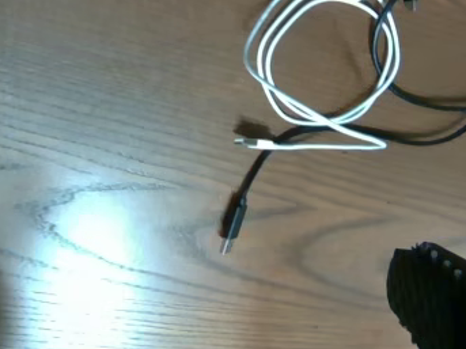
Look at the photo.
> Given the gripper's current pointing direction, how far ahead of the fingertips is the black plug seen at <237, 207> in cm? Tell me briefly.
Roughly 20.1 cm ahead of the tips.
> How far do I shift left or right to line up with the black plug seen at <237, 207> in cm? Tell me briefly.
3.6 cm right or so.
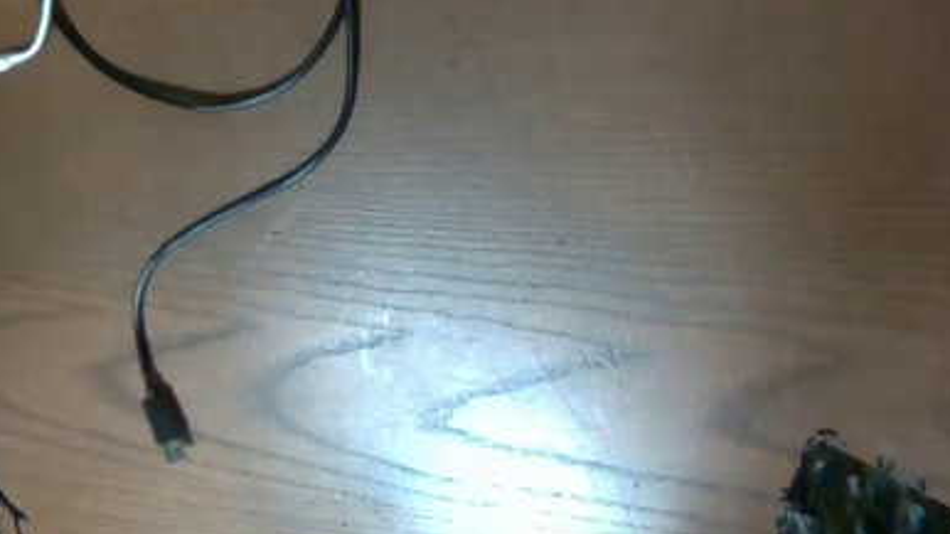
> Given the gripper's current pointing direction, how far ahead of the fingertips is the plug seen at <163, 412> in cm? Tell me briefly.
Roughly 29.5 cm ahead of the tips.
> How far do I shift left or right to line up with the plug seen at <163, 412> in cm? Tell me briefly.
11.6 cm left or so.
